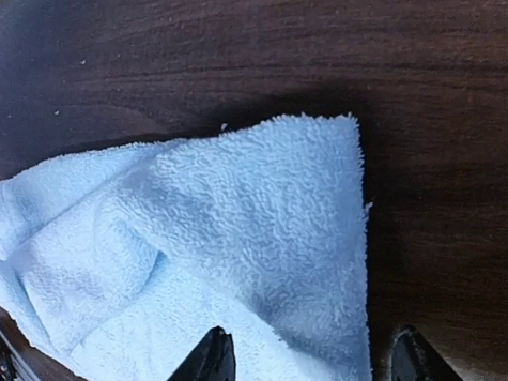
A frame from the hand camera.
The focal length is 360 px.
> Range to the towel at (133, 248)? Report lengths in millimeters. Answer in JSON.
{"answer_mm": 124}
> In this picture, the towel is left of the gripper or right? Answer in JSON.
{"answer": "left"}
